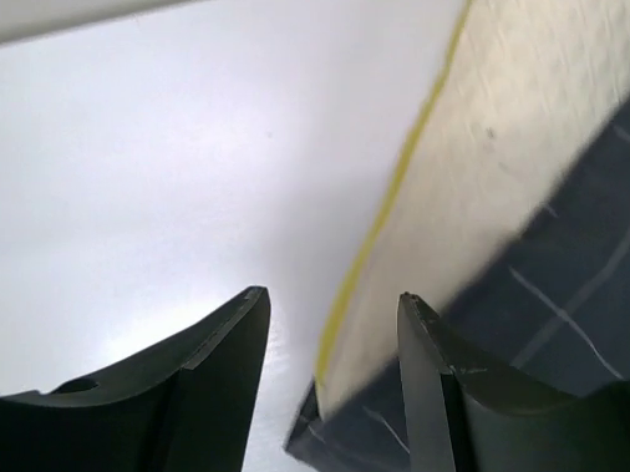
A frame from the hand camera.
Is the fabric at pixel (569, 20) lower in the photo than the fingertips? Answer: No
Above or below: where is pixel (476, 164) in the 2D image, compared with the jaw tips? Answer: Above
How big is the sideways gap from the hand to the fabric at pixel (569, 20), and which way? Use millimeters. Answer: Right 160 millimeters
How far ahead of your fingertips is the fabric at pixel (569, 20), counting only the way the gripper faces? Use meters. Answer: 0.26 meters
